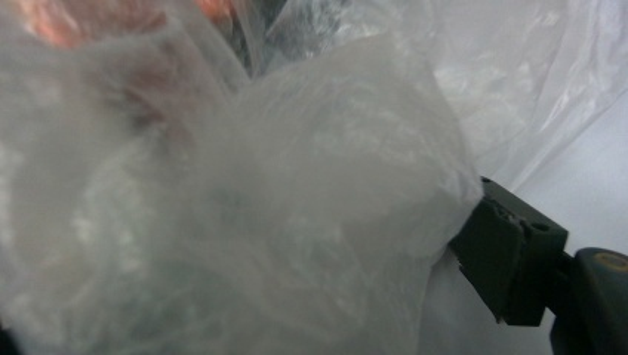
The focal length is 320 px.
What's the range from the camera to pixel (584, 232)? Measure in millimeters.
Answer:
~90mm
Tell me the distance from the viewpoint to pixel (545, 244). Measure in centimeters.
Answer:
~6.2cm
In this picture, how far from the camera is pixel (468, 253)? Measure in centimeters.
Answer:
~8.1cm
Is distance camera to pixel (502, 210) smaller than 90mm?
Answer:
Yes
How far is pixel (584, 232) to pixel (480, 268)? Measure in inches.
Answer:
~1.6in
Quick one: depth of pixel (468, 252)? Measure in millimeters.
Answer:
~81mm
